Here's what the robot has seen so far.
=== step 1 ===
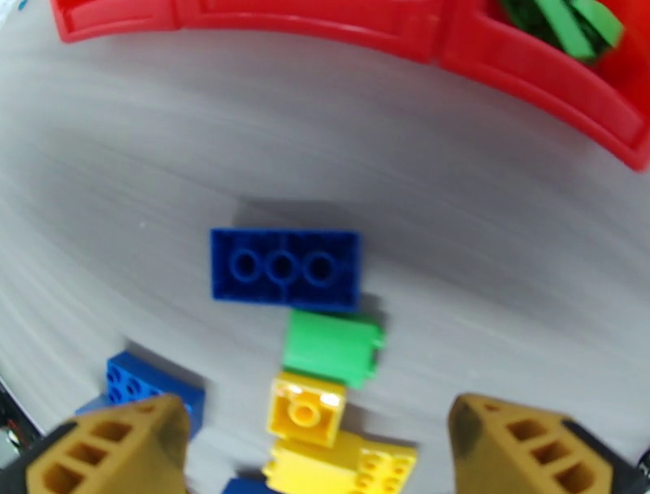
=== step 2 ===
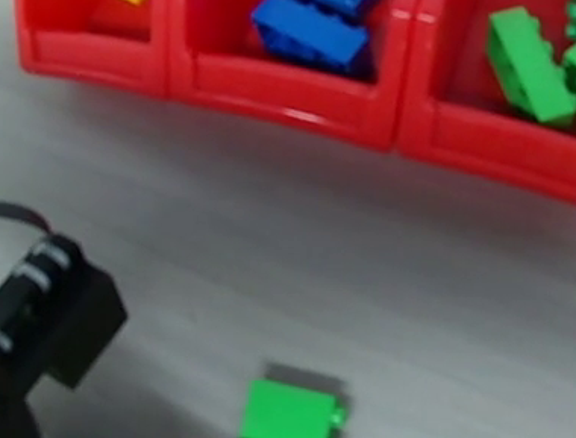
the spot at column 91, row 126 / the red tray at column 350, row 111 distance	17.0 cm.
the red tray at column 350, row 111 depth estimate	28.3 cm.
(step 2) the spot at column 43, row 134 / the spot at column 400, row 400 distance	26.6 cm.
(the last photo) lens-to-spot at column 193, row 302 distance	31.2 cm.
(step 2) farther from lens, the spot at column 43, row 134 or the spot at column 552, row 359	The spot at column 43, row 134.
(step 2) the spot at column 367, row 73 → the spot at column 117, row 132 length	14.8 cm.
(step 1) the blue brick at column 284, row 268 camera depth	14.4 cm.
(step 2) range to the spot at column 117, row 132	36.1 cm.
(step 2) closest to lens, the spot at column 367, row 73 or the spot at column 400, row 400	The spot at column 400, row 400.
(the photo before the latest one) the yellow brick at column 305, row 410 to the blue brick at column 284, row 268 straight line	6.8 cm.
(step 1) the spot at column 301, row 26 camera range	11.9 cm.
